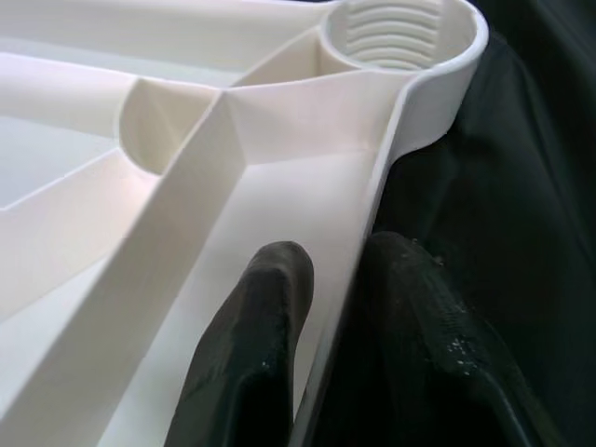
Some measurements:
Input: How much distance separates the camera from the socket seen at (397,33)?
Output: About 6.2 inches.
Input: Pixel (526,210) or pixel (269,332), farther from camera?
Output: Pixel (526,210).
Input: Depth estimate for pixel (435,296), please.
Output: About 2.5 inches.
